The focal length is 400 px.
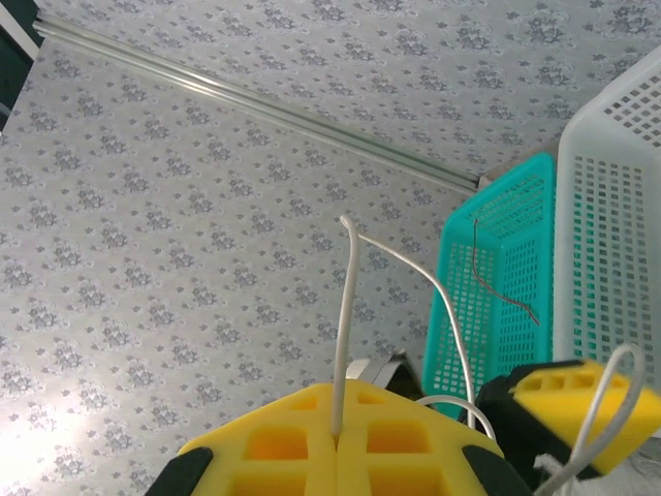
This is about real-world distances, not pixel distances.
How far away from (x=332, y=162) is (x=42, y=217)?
1.879ft

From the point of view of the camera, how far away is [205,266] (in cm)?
79.9

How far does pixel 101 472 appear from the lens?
72.0 centimetres

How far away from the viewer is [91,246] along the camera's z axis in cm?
75.9

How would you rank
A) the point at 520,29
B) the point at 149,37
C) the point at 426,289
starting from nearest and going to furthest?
the point at 520,29 → the point at 149,37 → the point at 426,289

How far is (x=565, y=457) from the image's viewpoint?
0.682ft

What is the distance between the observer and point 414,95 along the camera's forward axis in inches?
27.36

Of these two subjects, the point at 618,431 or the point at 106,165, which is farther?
the point at 106,165

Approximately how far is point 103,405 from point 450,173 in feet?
2.79

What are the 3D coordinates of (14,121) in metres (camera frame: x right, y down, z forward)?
(-0.599, -0.240, 0.754)

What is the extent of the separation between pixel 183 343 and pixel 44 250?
30.7 centimetres

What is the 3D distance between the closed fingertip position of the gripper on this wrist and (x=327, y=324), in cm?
75.4

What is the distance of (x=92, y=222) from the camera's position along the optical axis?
764mm

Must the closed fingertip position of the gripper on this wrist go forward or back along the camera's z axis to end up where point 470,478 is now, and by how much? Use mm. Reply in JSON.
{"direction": "back", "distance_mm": 38}

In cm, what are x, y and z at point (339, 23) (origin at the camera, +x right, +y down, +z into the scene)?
(1.1, -32.5, 57.8)

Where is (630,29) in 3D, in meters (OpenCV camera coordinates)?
(0.344, -0.252, 0.460)

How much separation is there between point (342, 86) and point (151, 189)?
0.42m

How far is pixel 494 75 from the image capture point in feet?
1.95

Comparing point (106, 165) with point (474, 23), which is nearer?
point (474, 23)

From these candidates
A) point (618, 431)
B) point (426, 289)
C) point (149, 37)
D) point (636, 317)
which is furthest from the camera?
point (426, 289)

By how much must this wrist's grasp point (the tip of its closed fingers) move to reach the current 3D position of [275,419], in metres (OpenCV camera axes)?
(-0.011, -0.004, -0.020)

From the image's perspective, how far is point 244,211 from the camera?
830 millimetres

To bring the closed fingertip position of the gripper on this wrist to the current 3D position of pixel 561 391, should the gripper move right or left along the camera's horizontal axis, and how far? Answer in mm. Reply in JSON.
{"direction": "right", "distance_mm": 112}

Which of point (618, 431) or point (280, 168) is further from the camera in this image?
point (280, 168)

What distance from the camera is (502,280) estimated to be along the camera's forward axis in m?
0.68

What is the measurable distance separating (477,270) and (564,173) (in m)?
0.27

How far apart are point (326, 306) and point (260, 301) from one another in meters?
0.14
